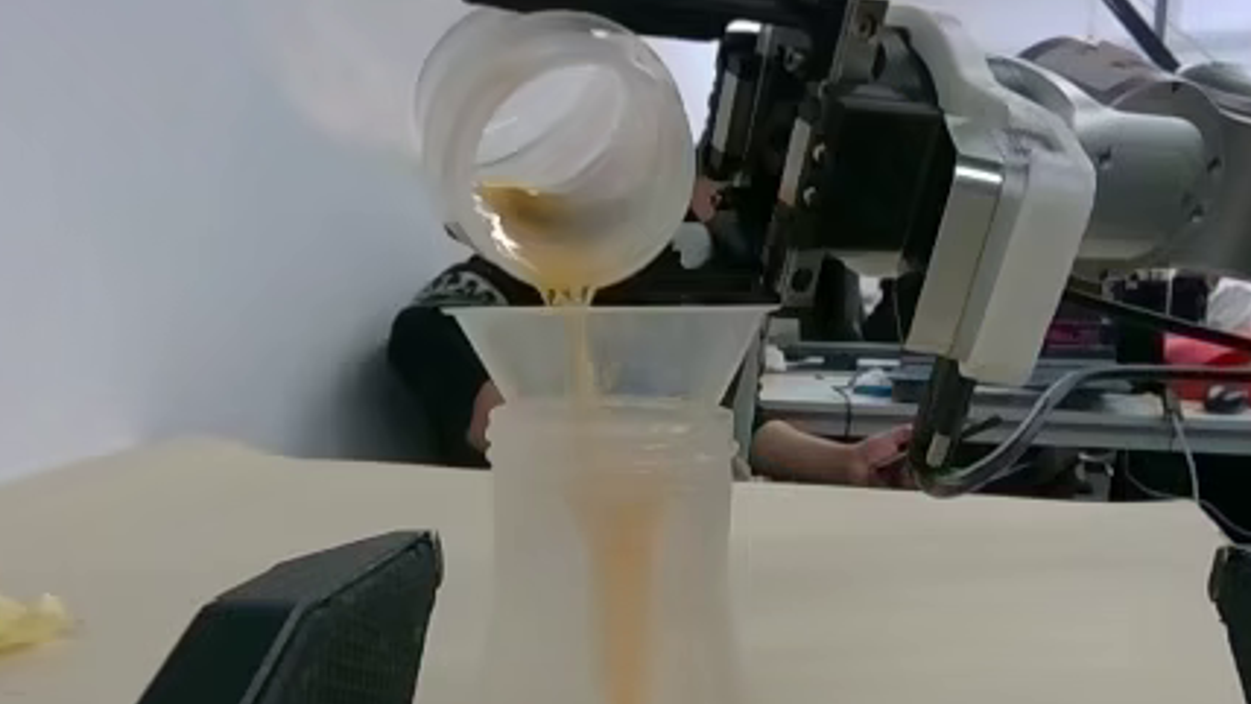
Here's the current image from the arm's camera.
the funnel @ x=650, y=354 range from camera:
19.8 cm.
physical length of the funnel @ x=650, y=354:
4.7 cm.
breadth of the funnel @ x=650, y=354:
1.5 cm.
